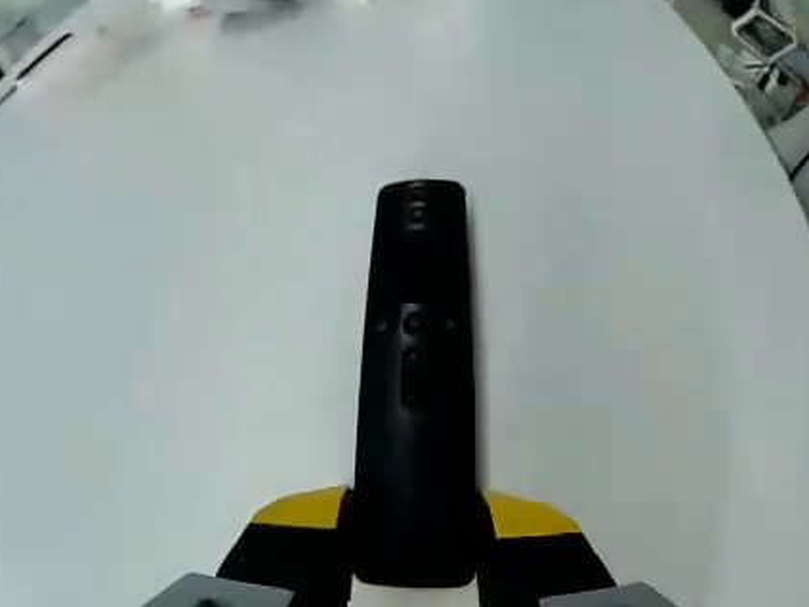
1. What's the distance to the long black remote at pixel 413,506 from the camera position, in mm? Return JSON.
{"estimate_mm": 99}
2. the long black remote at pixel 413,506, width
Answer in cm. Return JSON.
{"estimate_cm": 3.4}
